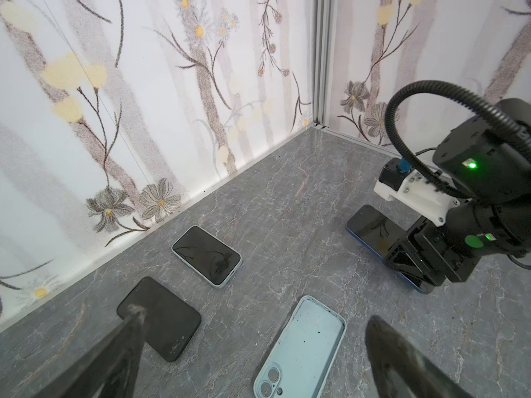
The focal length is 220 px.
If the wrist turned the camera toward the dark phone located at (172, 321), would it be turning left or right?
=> left
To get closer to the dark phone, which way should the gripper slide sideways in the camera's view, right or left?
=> left
